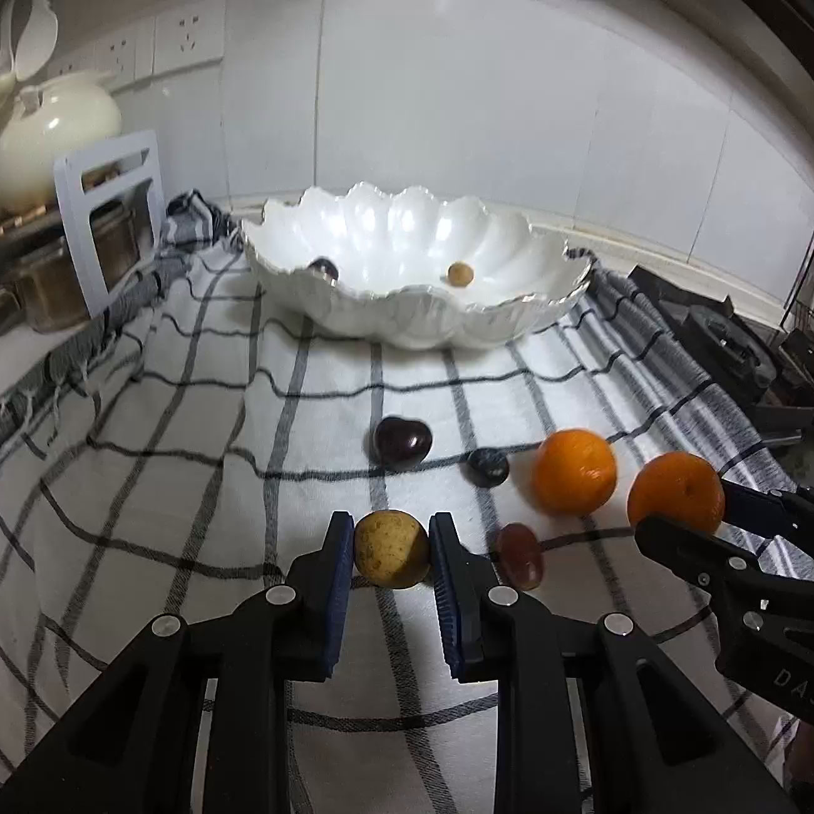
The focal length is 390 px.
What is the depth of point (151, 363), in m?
0.236
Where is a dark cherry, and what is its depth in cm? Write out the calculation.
Position in the image: (400, 442)
Edges: (372, 439), (429, 449)
Size in the image = sqrt((429 - 372)**2 + (449 - 439)**2) = 58 px
Physical size ~ 2.9 cm
Depth = focal length * physical size / size in the image = 390 * 2.9 / 58 = 19.5 cm
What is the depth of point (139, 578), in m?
0.140
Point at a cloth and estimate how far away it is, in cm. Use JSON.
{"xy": [167, 473], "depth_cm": 18.2}
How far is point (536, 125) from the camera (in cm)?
33.3
